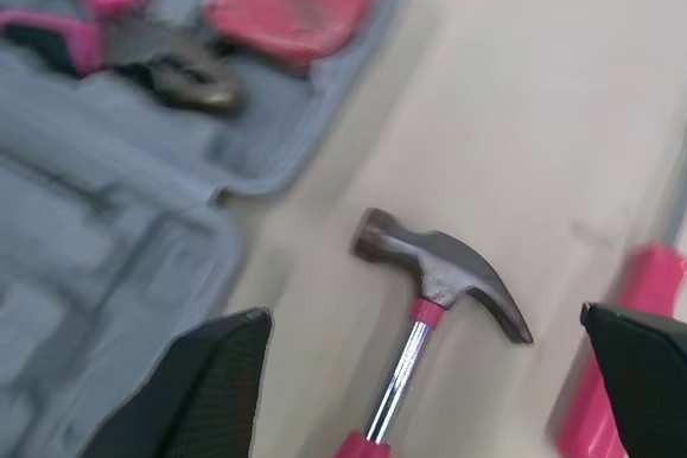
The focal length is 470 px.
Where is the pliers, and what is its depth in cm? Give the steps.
Position in the image: (120, 39)
Edges: (31, 10), (229, 70)
Span in the image = sqrt((229 - 31)**2 + (70 - 10)**2) = 207 px
True span ~ 8.0 cm
Distance from the camera = focal length * true span / span in the image = 470 * 8.0 / 207 = 18.2 cm
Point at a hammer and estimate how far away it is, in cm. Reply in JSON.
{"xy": [446, 271], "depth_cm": 16.8}
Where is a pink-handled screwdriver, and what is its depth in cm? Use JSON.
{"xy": [589, 443], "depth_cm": 15.2}
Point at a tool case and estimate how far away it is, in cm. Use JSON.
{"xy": [120, 249], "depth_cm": 16.1}
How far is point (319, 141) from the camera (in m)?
0.179
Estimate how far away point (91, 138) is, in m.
0.161
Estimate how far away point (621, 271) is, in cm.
17.6
